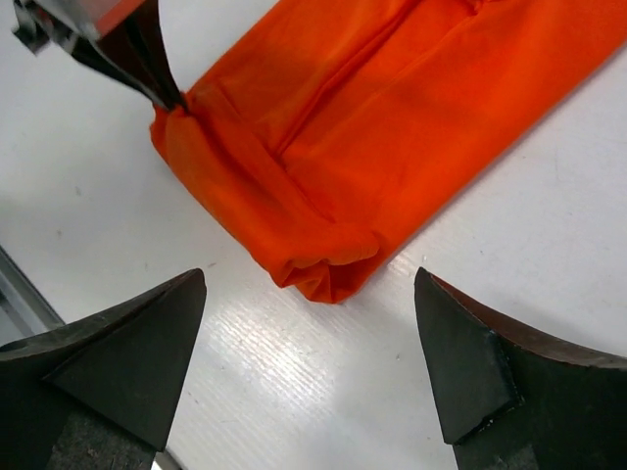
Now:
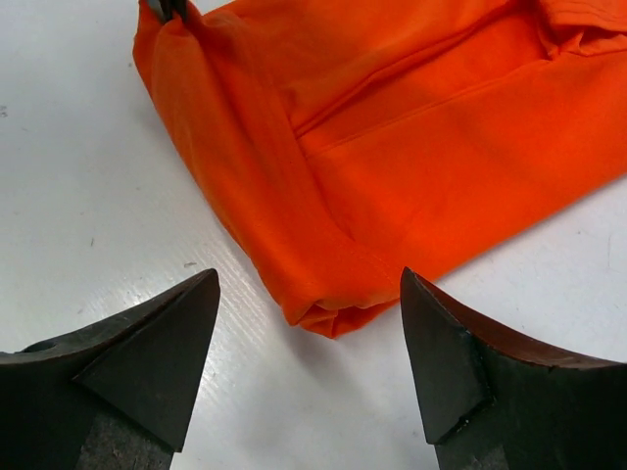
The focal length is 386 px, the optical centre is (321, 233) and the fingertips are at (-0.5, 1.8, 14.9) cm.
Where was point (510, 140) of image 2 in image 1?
[452, 96]
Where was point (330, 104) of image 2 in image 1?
[297, 121]
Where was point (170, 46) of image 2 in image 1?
[175, 126]
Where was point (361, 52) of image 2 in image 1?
[314, 69]
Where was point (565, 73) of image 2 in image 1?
[492, 21]
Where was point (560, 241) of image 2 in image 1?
[510, 170]
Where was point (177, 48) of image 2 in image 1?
[179, 126]
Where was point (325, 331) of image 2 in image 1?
[327, 298]
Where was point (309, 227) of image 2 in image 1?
[293, 221]
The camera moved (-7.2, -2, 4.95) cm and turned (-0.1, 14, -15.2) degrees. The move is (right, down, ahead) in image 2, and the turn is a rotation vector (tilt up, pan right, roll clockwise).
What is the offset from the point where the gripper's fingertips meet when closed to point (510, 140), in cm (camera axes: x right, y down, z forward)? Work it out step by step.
Match in image 1: (452, 96)
Lens distortion: small
Without the rotation = (452, 96) rotated by (0.1, -14, 15.2) degrees = (383, 128)
Shift in x = 383 − 510 = -127 px
Pixels from centre = 383 − 321 = 62 px
Depth = (focal length × move right − pixels from centre × move ahead) / shift = (386 × (-7.2) − 62 × 4.95) / (-127) = (-2779.2 − 306.9) / (-127) = -3086.1 / (-127) = 24.3 cm
Right of the camera = (x − centre x) × depth / focal length = (510 − 321) × 24.3 / 386 = 11.9 cm
Down from the camera = (y − centre y) × depth / focal length = (140 − 233) × 24.3 / 386 = -5.9 cm
Offset = (right, down, depth) − fingertips = (11.9, -5.9, 24.3) − (-0.5, 1.8, 14.9) = (12.4, -7.7, 9.4) cm
If I closed now, would that point be between the fingertips? no
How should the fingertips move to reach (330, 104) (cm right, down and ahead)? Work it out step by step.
Match in image 1: (297, 121)
Lens distortion: small
Without the rotation = (297, 121) rotated by (0.1, -14, 15.2) degrees = (232, 101)
Shift in x = 232 − 330 = -98 px
Pixels from centre = 232 − 321 = -89 px
Depth = (focal length × move right − pixels from centre × move ahead) / shift = (386 × (-7.2) − (-89) × 4.95) / (-98) = (-2779.2 − (-440.55)) / (-98) = -2338.65 / (-98) = 23.9 cm
Right of the camera = (x − centre x) × depth / focal length = (330 − 321) × 23.9 / 386 = 0.6 cm
Down from the camera = (y − centre y) × depth / focal length = (104 − 233) × 23.9 / 386 = -8.0 cm
Offset = (right, down, depth) − fingertips = (0.6, -8.0, 23.9) − (-0.5, 1.8, 14.9) = (1.1, -9.8, 9.0) cm
If I closed now, would that point be between the fingertips? no
